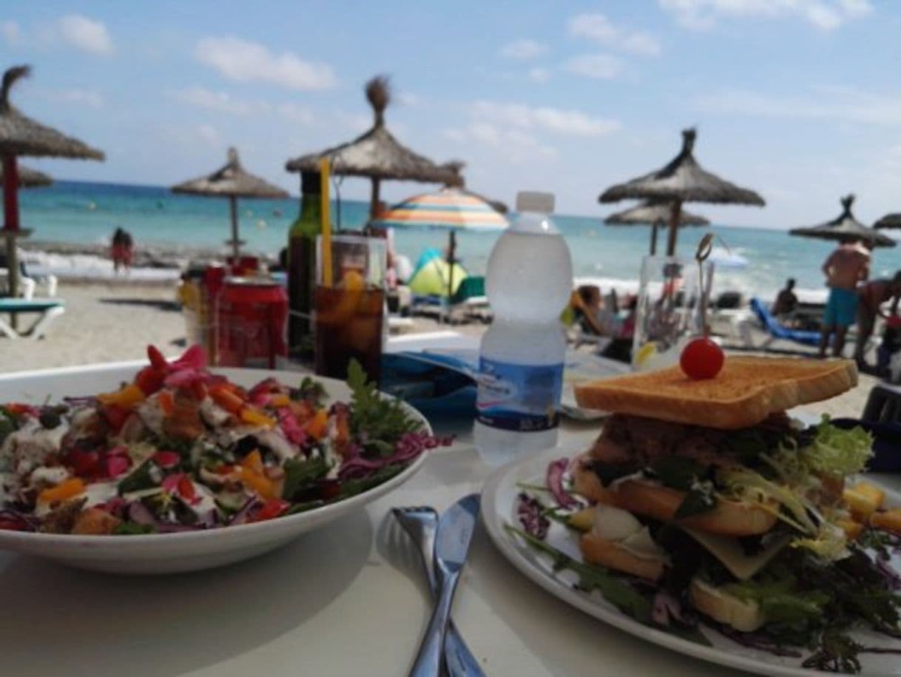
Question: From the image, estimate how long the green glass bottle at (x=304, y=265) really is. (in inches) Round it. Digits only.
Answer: 8

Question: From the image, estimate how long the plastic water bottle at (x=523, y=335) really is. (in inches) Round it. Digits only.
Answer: 10

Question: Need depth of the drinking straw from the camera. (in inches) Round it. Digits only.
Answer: 34

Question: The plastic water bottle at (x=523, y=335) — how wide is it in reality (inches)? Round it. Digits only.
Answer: 3

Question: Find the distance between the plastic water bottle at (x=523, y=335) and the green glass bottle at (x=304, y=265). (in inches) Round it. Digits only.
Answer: 12

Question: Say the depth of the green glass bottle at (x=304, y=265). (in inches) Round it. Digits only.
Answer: 41

